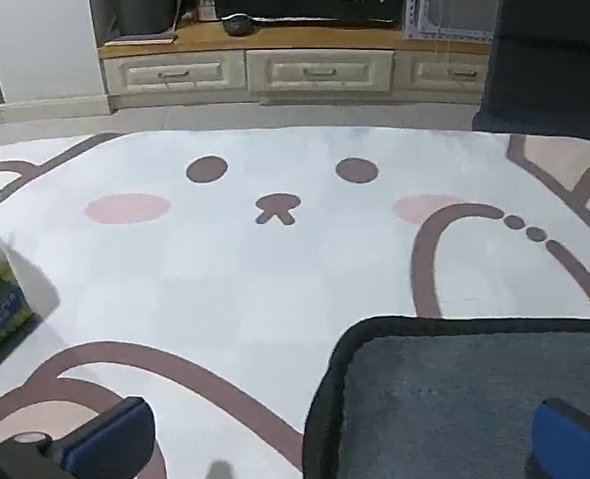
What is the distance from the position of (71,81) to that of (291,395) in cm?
195.4

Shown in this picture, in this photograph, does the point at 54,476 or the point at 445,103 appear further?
the point at 445,103

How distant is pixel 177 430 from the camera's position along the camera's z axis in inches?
8.23

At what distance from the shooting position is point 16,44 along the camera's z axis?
1785 millimetres

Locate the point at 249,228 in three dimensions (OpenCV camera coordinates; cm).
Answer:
(-2.4, -0.6, 29.6)

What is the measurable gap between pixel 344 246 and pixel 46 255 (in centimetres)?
15.7

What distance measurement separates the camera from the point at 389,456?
0.19 m

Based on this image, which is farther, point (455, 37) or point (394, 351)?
point (455, 37)

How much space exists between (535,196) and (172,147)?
0.23 metres

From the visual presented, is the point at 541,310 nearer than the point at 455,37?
Yes

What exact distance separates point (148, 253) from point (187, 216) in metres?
0.03

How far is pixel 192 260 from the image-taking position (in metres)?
0.28

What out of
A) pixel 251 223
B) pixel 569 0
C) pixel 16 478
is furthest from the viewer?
pixel 569 0

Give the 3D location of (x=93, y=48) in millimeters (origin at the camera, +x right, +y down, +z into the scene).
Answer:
(-696, -654, 1809)

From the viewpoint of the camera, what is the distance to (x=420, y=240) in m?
0.28

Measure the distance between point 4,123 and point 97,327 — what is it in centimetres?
204.0

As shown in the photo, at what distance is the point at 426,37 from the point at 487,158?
5.233 ft

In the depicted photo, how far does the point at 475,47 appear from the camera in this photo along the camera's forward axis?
1.76 m

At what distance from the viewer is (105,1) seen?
5.866ft

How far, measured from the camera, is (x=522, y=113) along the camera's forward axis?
100.3cm

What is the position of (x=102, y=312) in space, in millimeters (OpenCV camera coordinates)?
(-90, 33, 255)

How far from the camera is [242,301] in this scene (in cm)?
25.8

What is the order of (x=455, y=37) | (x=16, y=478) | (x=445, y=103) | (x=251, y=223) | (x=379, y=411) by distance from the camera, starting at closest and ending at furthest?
(x=16, y=478) < (x=379, y=411) < (x=251, y=223) < (x=455, y=37) < (x=445, y=103)
